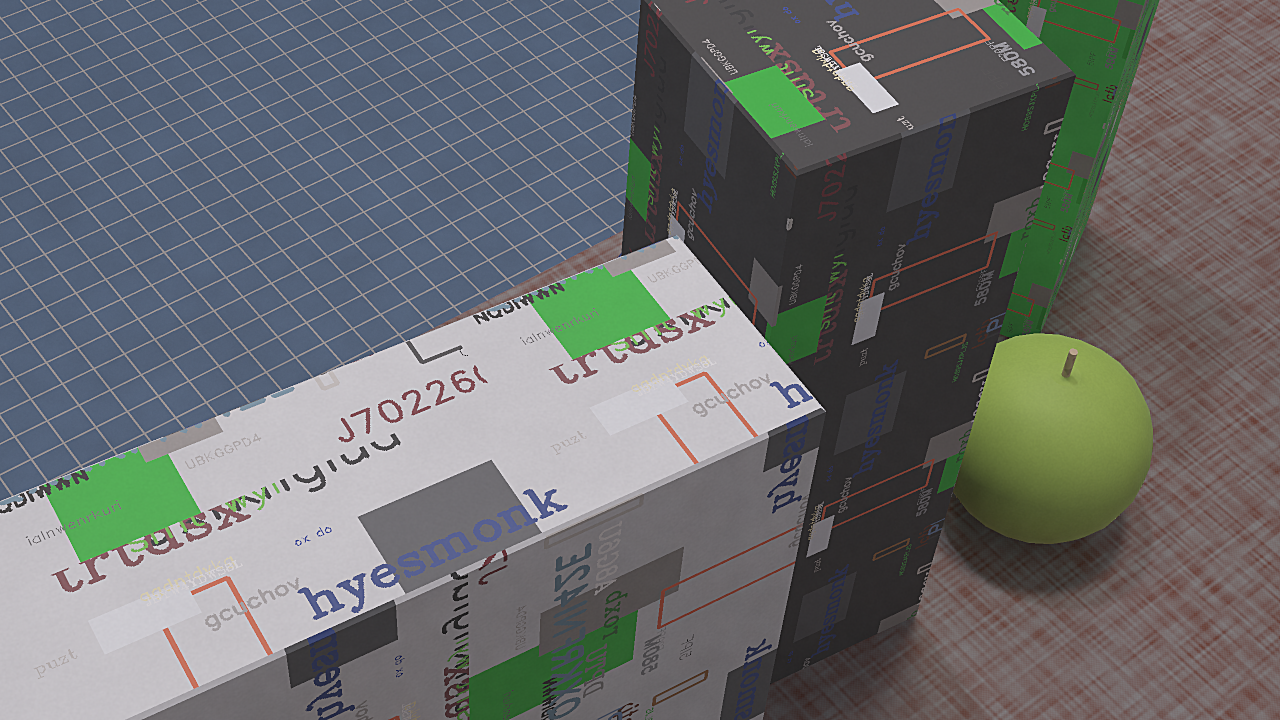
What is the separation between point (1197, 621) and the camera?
0.59 meters

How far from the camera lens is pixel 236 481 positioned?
354 millimetres

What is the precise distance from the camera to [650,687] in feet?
1.36

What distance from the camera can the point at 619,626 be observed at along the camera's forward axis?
389mm

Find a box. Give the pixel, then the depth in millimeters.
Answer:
[853,245], 433 millimeters

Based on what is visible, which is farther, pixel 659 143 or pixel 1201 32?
pixel 1201 32

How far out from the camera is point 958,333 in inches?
19.05

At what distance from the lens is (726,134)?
0.43 metres

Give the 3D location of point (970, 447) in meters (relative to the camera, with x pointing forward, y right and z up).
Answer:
(0.581, 0.098, -0.026)

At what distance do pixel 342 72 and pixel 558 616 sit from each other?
1414mm

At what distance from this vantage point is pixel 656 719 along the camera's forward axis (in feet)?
1.40

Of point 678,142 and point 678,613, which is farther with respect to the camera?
point 678,142

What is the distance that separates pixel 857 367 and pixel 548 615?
13.0 centimetres

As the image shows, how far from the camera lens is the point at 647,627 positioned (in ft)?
1.30

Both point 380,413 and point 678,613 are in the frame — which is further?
point 678,613

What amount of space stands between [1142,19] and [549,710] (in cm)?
29.9

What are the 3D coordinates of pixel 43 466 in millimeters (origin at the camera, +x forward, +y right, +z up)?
(1427, -434, -78)

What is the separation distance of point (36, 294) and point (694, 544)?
1.25 m
